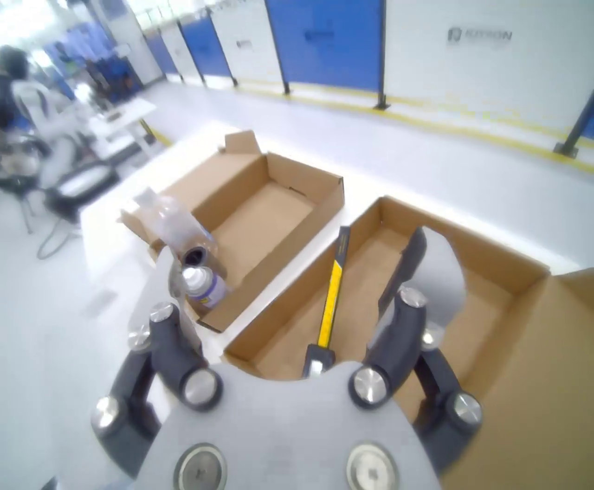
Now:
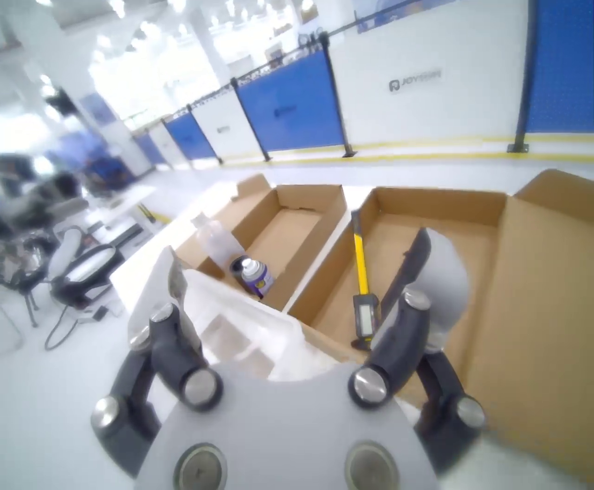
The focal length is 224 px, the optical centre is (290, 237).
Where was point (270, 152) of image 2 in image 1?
[291, 83]
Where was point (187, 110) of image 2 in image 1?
[206, 13]
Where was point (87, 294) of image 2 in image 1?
[82, 208]
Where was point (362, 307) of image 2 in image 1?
[314, 362]
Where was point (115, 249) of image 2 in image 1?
[110, 167]
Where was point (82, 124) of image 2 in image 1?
[90, 15]
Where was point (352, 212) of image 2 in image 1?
[342, 227]
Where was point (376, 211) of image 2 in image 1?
[375, 225]
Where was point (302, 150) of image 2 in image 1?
[329, 90]
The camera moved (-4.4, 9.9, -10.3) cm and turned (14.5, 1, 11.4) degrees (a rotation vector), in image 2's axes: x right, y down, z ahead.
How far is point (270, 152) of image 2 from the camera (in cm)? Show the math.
Same point in image 1: (291, 83)
Lens distortion: small
Corrected for the turn = (291, 83) rotated by (-14.5, -1, -11.4) degrees = (266, 158)
Shift in y = 158 - 152 = 6 px, too small to triangulate
Depth ~ 348.7 cm
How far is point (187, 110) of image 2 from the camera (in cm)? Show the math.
Same point in image 1: (206, 13)
Lens distortion: too large to triangulate
Depth ~ 393.3 cm
